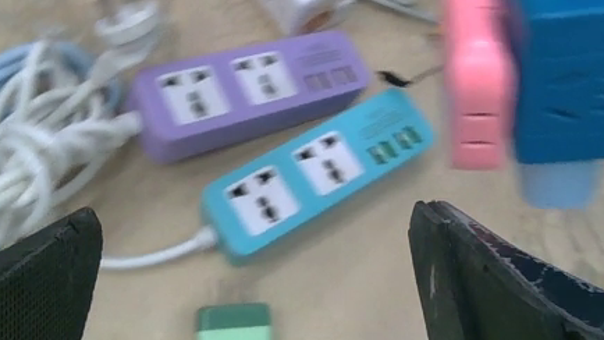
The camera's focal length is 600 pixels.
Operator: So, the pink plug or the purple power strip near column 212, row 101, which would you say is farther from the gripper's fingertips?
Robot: the purple power strip
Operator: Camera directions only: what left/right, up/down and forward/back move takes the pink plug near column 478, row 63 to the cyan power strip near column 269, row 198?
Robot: left 2.7 inches, down 2.6 inches, forward 7.3 inches
